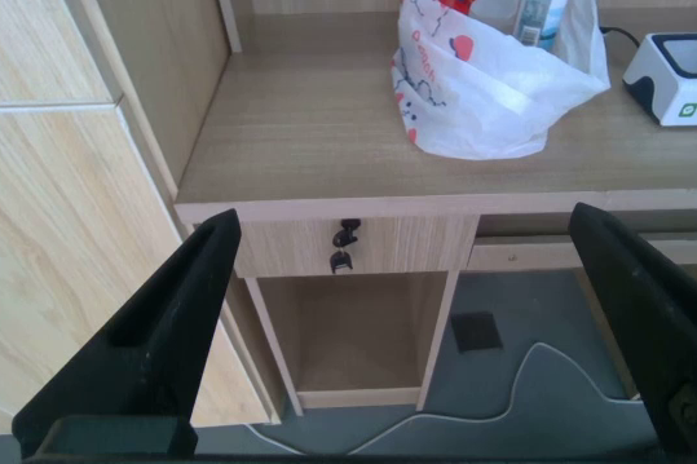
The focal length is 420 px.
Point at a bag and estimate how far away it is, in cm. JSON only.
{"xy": [486, 89], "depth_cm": 39.9}
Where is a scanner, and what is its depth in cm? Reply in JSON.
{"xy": [689, 79], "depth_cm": 46.3}
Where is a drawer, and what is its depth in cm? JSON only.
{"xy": [353, 250], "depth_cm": 49.1}
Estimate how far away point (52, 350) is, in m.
0.611
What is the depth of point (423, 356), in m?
0.814
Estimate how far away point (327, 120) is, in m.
0.504
